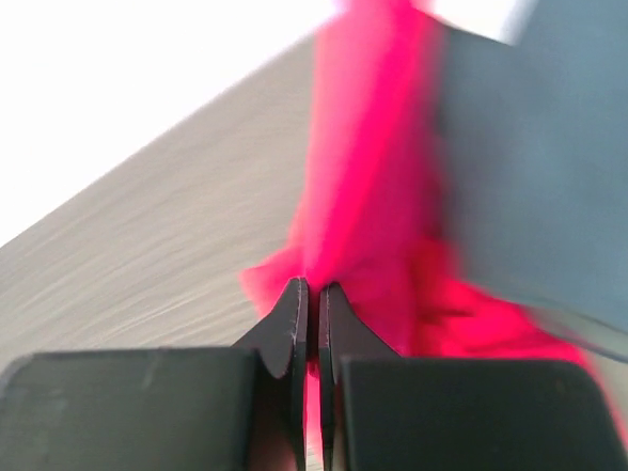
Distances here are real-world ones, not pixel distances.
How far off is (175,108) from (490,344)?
0.409 meters

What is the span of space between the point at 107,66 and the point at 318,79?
0.206m

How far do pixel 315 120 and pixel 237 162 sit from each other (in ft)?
0.320

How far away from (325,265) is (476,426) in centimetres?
10.4

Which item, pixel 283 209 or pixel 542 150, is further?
pixel 283 209

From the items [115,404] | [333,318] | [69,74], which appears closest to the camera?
[115,404]

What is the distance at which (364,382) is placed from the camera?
0.136 ft

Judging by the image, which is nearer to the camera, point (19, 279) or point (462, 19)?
point (462, 19)

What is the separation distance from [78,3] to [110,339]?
0.351 meters

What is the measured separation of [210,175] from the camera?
448 millimetres

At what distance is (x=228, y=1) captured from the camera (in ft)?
1.225

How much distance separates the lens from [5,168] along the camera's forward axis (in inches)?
20.12

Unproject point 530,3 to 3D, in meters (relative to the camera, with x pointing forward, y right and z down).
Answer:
(0.302, 0.159, -0.170)

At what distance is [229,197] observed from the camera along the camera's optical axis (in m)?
0.430

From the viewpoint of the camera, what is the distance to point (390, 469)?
34mm

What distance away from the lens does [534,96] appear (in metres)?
0.295

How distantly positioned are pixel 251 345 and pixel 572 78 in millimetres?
308

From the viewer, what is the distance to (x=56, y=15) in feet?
1.144

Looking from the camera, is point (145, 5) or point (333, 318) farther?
point (145, 5)

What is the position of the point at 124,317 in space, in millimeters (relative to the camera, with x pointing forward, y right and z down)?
(490, -221, 96)

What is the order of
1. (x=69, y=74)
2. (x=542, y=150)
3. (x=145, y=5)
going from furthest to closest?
(x=69, y=74), (x=145, y=5), (x=542, y=150)

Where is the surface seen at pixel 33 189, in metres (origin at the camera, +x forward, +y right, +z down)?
(0.566, -0.376, -0.062)

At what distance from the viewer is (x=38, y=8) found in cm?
34.0
